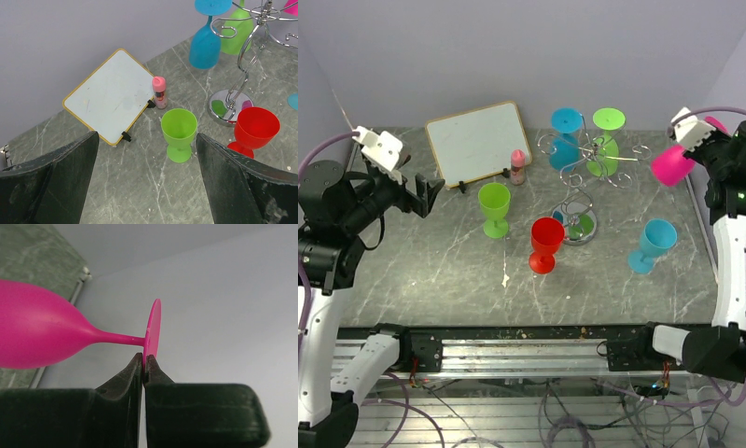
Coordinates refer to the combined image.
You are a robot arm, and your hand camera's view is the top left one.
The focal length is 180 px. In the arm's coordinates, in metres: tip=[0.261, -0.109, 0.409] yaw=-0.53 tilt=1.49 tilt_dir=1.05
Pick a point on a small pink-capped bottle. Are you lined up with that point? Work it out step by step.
Small pink-capped bottle: at (160, 92)
Going straight down, the gripper lands at: (171, 209)
Offset right in the picture ≈ -0.011 m
Offset up in the picture ≈ 0.319 m
Picture right, in the arm's axes = (cos(yaw), sin(yaw)) = (cos(-0.53), sin(-0.53)) = (0.863, -0.506)
Picture up, in the arm's axes = (-sin(yaw), cos(yaw)) = (0.506, 0.863)
Move = offset right * picture right + offset up * picture up = -0.011 * (0.863, -0.506) + 0.319 * (0.506, 0.863) = (0.152, 0.281) m
Goal = tip + move = (0.261, -0.109) + (0.152, 0.281) = (0.413, 0.172) m
Length of the move = sqrt(0.152^2 + 0.281^2) = 0.319 m
Lined up (within 0.02 m)? 0.319 >= 0.02, so no
